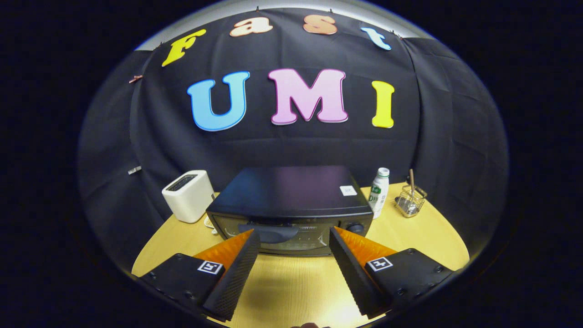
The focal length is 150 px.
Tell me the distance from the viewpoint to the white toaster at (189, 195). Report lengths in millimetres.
436 mm.
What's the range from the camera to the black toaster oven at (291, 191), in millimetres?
308 mm.
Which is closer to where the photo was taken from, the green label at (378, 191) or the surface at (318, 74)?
The green label at (378, 191).
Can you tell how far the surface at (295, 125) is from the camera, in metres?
0.686 m.
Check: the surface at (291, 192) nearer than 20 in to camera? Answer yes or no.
Yes.
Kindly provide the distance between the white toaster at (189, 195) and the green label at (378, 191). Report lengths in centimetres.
62.5 cm.
